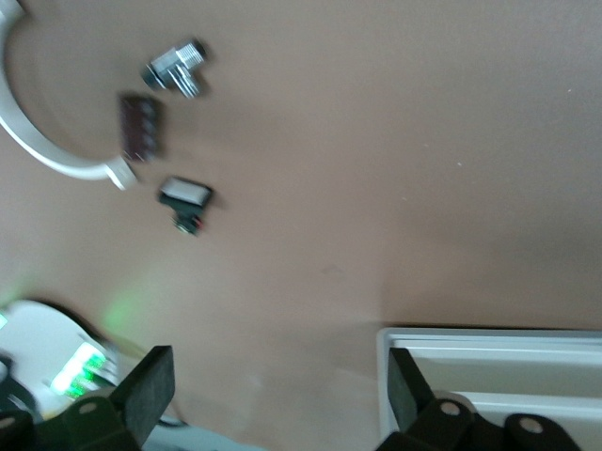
How far do you reckon point (x=138, y=216) is from point (x=97, y=157) (inches)? Leave out the unit.
3

Give an estimate of the distance between point (x=340, y=308) and point (x=49, y=410). (in inches) Leave out the unit.
17

Find the depth of point (x=138, y=216). (in inches) Leave out the unit.
17

